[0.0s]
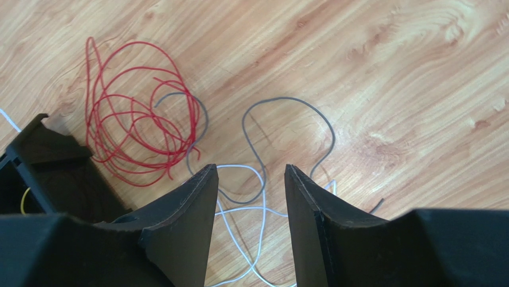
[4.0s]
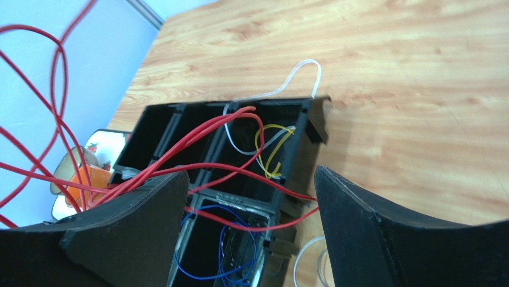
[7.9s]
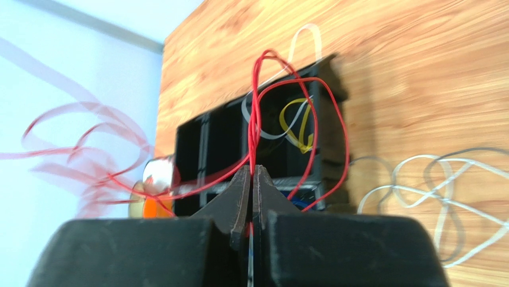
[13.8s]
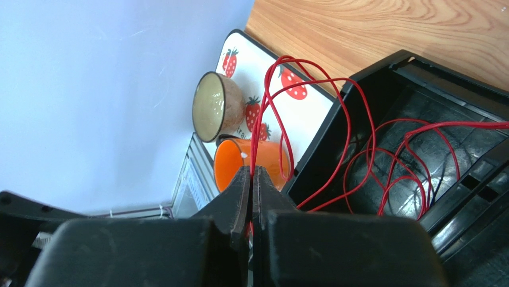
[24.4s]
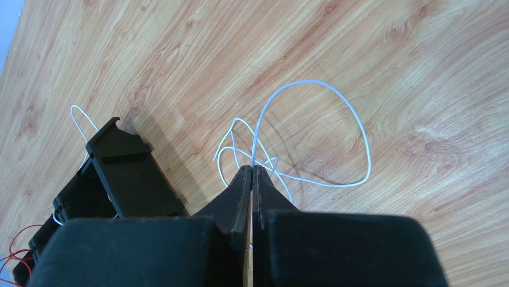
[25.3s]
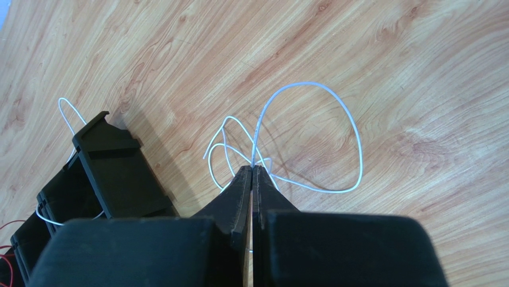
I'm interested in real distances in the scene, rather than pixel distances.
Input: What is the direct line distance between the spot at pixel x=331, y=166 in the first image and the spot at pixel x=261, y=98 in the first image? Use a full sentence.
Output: The direct distance between the spot at pixel x=331, y=166 in the first image and the spot at pixel x=261, y=98 in the first image works out to 0.097 m.
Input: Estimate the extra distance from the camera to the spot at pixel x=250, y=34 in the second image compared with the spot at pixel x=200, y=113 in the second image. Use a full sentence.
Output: Relative to the camera, the spot at pixel x=250, y=34 in the second image is deeper than the spot at pixel x=200, y=113 in the second image by 0.102 m.
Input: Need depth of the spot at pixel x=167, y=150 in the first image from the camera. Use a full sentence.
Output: Measured from the camera, the spot at pixel x=167, y=150 in the first image is 0.282 m away.
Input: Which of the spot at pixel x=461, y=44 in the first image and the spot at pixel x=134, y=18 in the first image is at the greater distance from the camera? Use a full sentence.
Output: Of the spot at pixel x=461, y=44 in the first image and the spot at pixel x=134, y=18 in the first image, the one farther from the camera is the spot at pixel x=134, y=18 in the first image.
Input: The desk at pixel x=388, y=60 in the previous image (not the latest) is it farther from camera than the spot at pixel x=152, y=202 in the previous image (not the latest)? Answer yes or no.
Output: No
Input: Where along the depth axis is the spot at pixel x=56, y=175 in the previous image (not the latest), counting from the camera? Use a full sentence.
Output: The range from the camera to the spot at pixel x=56, y=175 in the previous image (not the latest) is 0.493 m.
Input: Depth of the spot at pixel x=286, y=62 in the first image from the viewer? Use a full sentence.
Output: Along the camera's viewing axis, the spot at pixel x=286, y=62 in the first image is 0.251 m out.
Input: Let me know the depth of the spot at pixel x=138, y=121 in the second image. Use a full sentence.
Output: The scene depth at the spot at pixel x=138, y=121 in the second image is 0.509 m.
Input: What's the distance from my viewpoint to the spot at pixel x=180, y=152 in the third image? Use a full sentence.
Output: Measured from the camera, the spot at pixel x=180, y=152 in the third image is 0.553 m away.
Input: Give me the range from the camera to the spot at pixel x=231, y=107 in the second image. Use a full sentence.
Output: The spot at pixel x=231, y=107 in the second image lies at roughly 0.374 m from the camera.
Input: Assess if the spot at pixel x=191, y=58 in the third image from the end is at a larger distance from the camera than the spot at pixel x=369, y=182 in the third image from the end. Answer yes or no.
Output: Yes
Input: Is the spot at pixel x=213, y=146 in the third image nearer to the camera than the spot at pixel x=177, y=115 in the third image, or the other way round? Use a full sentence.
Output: Of the spot at pixel x=177, y=115 in the third image and the spot at pixel x=213, y=146 in the third image, the one in front from the camera's view is the spot at pixel x=213, y=146 in the third image.
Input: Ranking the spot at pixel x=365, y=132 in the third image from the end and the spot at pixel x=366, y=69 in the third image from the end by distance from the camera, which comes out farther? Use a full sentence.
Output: Comparing how far the spot at pixel x=365, y=132 in the third image from the end and the spot at pixel x=366, y=69 in the third image from the end are from the camera, the farther is the spot at pixel x=365, y=132 in the third image from the end.
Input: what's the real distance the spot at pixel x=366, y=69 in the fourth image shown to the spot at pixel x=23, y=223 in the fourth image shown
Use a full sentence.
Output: Measured point to point, the spot at pixel x=366, y=69 in the fourth image shown and the spot at pixel x=23, y=223 in the fourth image shown are 0.346 m apart.
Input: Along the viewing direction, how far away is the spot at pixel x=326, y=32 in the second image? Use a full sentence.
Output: From the lens, the spot at pixel x=326, y=32 in the second image is about 0.449 m away.
